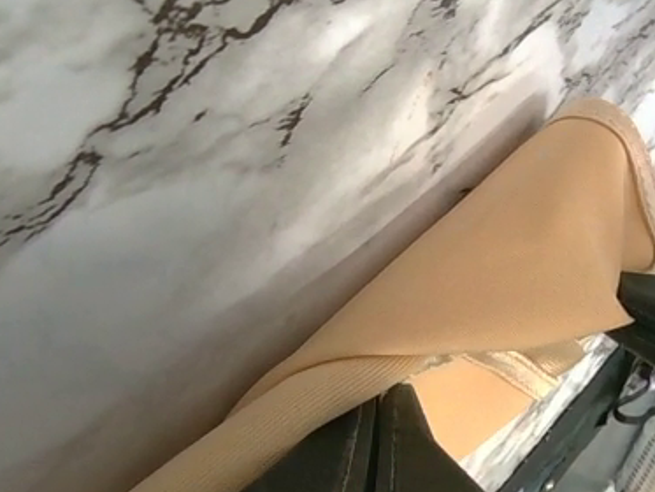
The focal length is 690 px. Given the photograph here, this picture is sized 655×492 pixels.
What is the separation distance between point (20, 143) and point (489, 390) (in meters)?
0.13

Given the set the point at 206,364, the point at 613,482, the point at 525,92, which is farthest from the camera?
the point at 613,482

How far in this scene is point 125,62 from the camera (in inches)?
3.04

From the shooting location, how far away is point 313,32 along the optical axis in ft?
0.31

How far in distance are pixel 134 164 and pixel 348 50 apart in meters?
0.04

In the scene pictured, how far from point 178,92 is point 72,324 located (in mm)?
31

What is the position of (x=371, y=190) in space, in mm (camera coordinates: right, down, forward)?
(8, -10, 123)

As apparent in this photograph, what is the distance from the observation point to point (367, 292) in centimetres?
12.7

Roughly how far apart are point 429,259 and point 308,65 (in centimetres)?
4.8

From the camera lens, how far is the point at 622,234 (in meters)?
0.14

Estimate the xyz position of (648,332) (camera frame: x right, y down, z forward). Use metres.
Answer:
(0.065, 0.017, 0.132)

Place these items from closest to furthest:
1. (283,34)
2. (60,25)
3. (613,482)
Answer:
(60,25) → (283,34) → (613,482)

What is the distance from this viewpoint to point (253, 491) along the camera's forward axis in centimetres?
8.5

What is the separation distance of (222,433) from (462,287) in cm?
5.1

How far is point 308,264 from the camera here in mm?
119

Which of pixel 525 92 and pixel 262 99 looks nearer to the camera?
pixel 262 99

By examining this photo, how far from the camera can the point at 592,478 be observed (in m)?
0.69

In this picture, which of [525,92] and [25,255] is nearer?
[25,255]

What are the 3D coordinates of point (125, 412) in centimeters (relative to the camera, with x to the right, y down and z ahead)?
(-2.9, 2.5, 10.4)

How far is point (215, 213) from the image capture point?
9.7cm

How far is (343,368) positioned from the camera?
0.374 ft

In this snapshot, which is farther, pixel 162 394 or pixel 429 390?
pixel 429 390

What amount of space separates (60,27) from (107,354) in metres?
0.04
